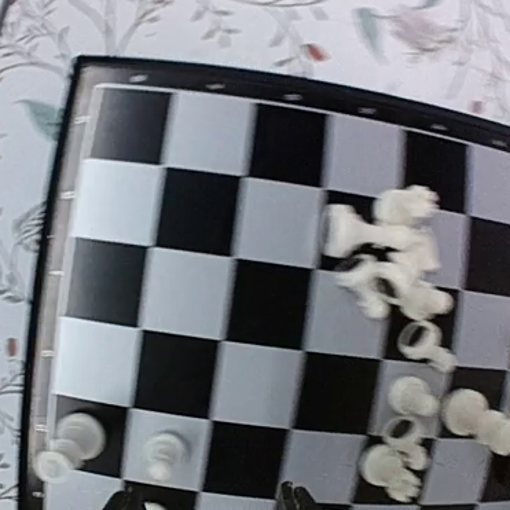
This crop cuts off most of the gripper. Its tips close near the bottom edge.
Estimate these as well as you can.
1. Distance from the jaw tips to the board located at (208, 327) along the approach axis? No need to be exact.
Close to 9 centimeters.
